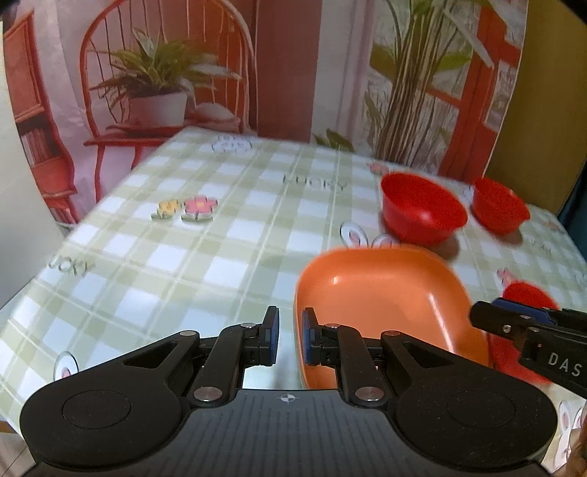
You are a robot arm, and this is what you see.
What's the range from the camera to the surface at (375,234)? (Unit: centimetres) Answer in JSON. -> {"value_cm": 31.4}
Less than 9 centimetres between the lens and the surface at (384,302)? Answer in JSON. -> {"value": false}
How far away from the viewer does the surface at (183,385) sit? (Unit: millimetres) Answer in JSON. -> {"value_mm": 72}
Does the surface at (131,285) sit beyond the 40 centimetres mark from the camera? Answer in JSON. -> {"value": false}
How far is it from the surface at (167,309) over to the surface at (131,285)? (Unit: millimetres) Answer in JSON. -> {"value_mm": 50}
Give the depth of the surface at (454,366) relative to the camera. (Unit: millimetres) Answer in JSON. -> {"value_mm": 65}
